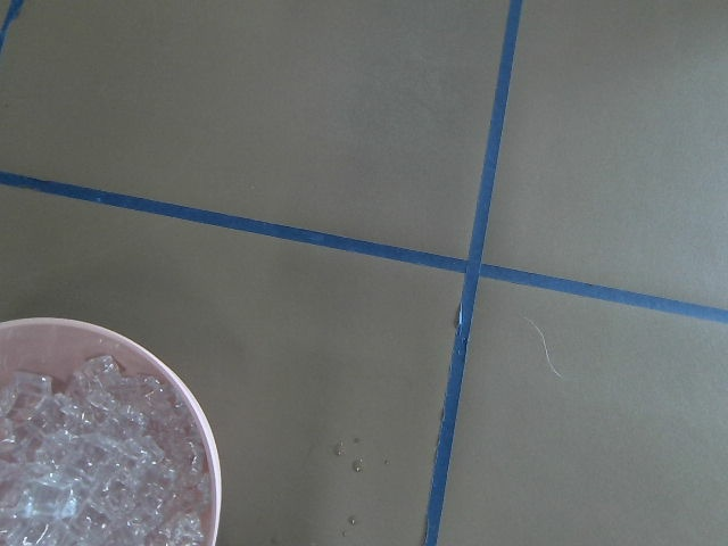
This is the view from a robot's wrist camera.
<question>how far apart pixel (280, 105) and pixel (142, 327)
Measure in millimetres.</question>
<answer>200 millimetres</answer>
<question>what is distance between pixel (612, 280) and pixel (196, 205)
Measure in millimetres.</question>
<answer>322 millimetres</answer>
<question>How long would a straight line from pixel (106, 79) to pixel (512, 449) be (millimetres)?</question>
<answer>422 millimetres</answer>
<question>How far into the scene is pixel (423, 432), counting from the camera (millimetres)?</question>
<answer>377 millimetres</answer>
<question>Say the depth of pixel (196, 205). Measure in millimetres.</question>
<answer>402 millimetres</answer>
